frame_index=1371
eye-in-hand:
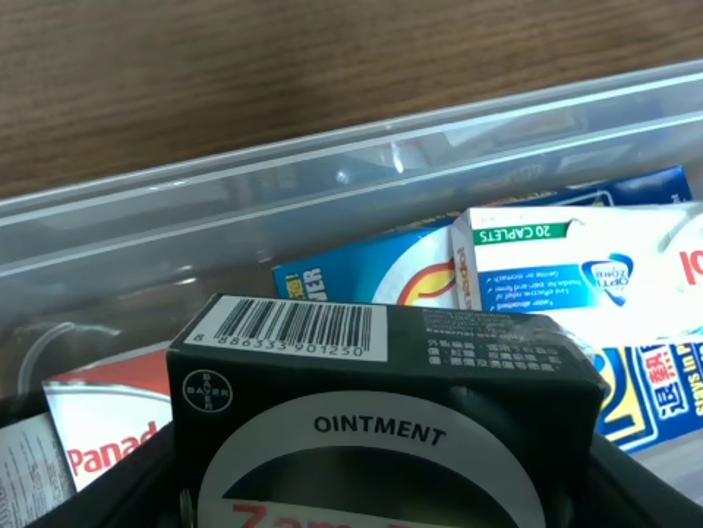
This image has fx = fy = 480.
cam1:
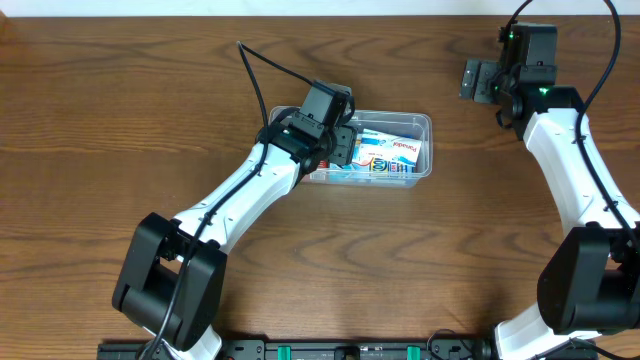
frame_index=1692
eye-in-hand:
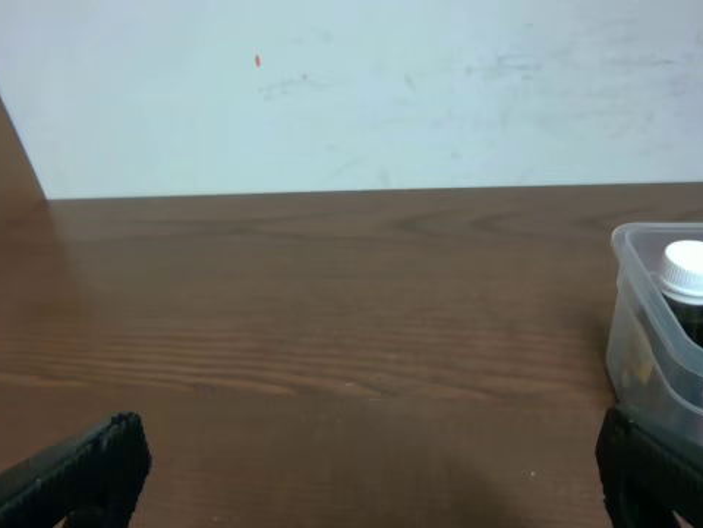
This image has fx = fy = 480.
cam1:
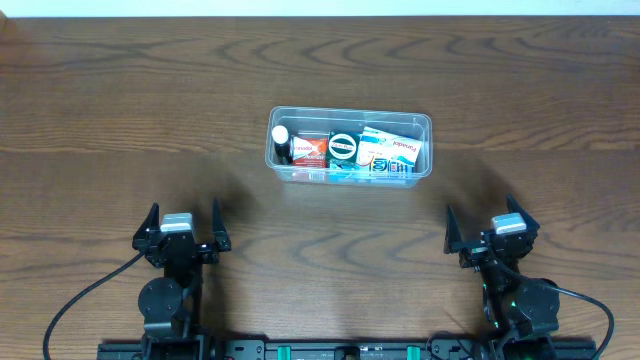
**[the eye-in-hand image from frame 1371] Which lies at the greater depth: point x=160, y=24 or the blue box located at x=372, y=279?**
Point x=160, y=24

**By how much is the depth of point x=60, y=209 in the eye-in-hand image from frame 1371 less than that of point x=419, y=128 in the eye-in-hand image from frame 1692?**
47.3 cm

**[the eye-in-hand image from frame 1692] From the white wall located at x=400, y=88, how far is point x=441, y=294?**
About 27.0 cm

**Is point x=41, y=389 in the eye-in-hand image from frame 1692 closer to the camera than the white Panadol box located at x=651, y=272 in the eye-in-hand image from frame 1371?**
Nope

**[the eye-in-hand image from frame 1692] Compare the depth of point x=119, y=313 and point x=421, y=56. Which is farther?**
Point x=421, y=56

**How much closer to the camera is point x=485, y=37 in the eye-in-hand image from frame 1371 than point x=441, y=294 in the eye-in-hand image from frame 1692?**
19.1 cm

